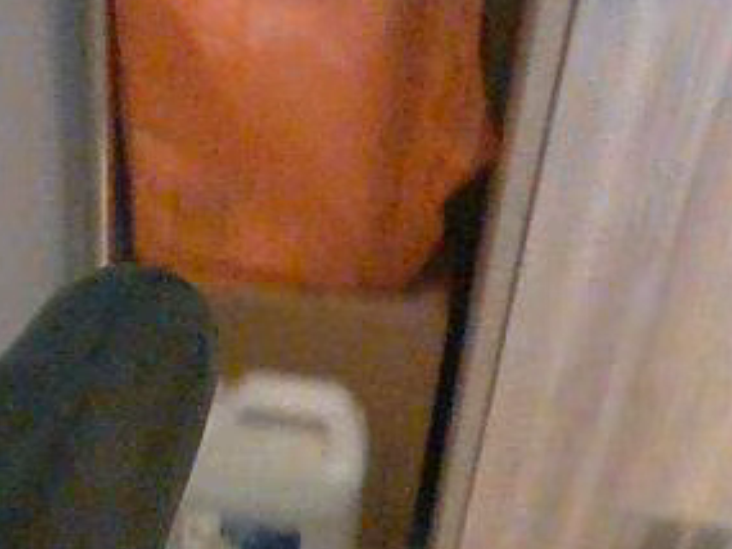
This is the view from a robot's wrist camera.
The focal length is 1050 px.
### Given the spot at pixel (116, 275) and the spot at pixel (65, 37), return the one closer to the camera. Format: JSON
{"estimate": "spot at pixel (116, 275)"}

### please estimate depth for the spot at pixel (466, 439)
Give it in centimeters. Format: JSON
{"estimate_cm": 73.6}

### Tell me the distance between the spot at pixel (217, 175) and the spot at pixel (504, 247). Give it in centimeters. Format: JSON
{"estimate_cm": 22.6}

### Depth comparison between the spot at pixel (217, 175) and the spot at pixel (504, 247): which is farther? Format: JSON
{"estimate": "spot at pixel (217, 175)"}

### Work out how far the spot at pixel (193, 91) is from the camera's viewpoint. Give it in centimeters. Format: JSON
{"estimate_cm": 69.0}

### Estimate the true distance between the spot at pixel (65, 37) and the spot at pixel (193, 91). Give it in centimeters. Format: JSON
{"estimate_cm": 9.3}

